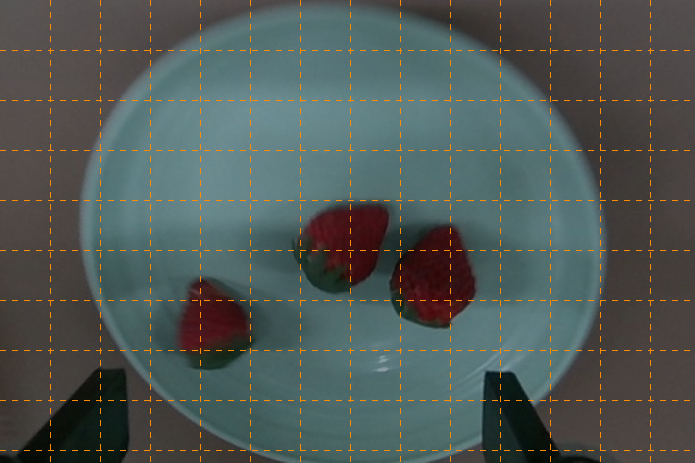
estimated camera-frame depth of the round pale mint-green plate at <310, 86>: 22.5 cm
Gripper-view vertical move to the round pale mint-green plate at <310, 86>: Up
